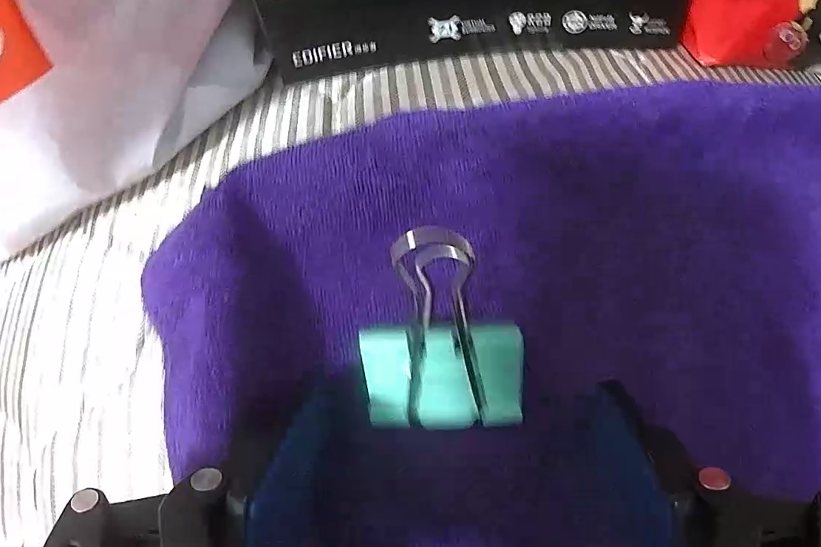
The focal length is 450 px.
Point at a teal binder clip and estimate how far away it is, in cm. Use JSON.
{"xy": [457, 375], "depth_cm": 11.4}
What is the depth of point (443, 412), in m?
0.117
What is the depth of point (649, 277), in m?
0.140
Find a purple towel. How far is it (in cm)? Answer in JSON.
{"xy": [678, 242], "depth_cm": 14.5}
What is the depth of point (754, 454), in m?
0.110
